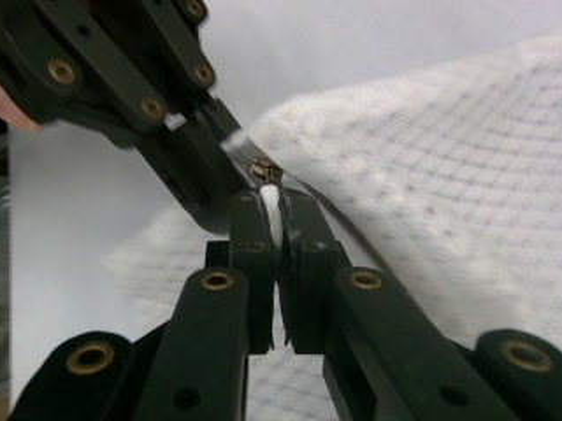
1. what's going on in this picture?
Black gripper jaws in the foreground close on a small white piece just below a little metal part, while a second black gripper reaches in from the upper left over white textured fabric on a pale surface.
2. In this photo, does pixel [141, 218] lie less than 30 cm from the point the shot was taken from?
yes
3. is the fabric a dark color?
no, it's white
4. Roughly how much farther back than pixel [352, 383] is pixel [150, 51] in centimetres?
4.5 cm
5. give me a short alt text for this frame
Two black grippers working around a small metal piece beside white textured fabric.
